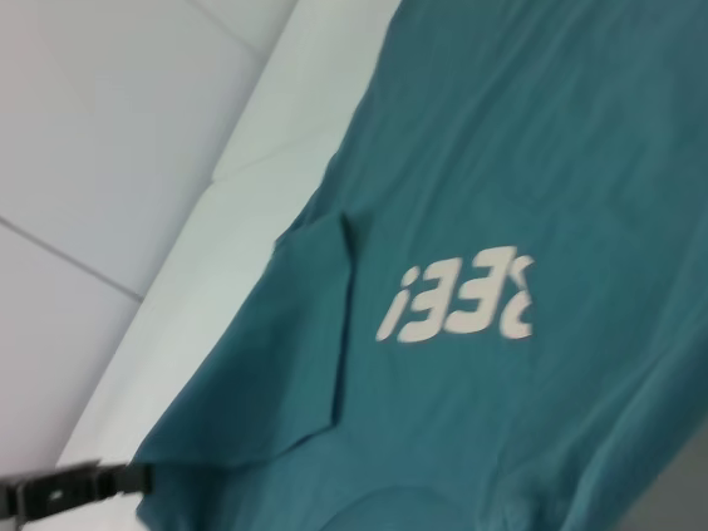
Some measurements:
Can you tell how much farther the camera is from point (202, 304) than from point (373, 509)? Around 39.0 cm
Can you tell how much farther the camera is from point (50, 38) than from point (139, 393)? Around 15.6 cm
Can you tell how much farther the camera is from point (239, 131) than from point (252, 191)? Around 19.3 cm
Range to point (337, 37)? Around 90.0 cm
